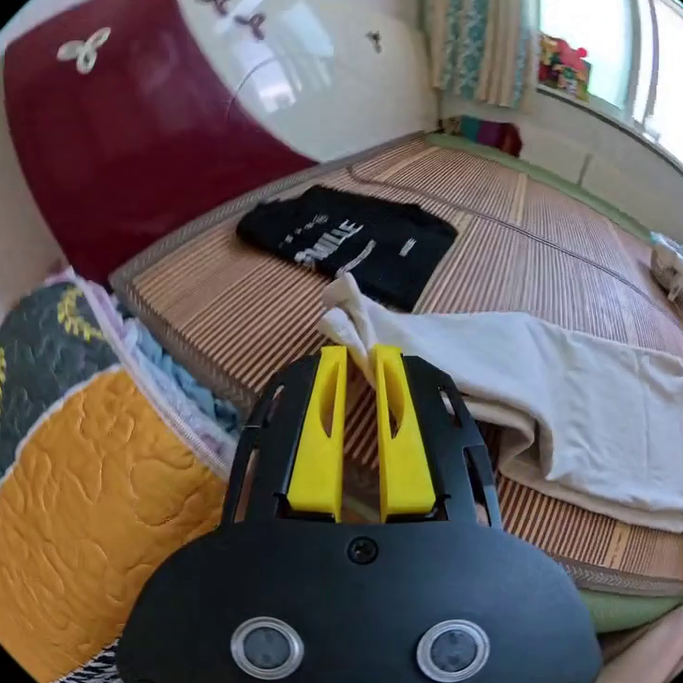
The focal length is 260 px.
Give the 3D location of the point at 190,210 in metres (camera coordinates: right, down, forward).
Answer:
(-0.323, -0.280, 0.476)

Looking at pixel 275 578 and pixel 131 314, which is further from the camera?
pixel 131 314

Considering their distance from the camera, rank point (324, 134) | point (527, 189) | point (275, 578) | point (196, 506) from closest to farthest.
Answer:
1. point (275, 578)
2. point (196, 506)
3. point (324, 134)
4. point (527, 189)

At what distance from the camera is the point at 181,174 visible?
42.1 centimetres

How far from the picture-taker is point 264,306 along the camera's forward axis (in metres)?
0.438

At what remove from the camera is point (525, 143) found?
1.116m

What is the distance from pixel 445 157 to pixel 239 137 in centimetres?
98.1

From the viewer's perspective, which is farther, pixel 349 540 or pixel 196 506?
pixel 196 506

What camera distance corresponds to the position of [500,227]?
626mm

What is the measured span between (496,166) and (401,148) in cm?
48.8

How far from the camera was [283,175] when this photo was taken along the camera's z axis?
0.628m

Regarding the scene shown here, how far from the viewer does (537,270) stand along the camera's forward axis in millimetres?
508

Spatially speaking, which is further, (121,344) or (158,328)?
(158,328)

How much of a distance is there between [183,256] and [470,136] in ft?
5.912

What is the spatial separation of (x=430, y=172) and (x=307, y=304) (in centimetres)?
82.5

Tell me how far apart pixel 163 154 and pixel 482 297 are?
67.7 centimetres

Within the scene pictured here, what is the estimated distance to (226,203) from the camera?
0.533 meters

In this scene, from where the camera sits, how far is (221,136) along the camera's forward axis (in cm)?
44.3

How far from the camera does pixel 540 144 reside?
1.064 metres

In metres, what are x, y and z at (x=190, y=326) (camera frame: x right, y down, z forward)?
(-0.259, -0.027, 0.414)

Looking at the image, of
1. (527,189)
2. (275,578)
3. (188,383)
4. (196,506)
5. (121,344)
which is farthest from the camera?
(527,189)

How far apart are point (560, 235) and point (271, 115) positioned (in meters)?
0.912

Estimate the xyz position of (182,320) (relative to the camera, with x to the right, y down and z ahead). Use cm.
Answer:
(-28.3, -3.8, 42.2)
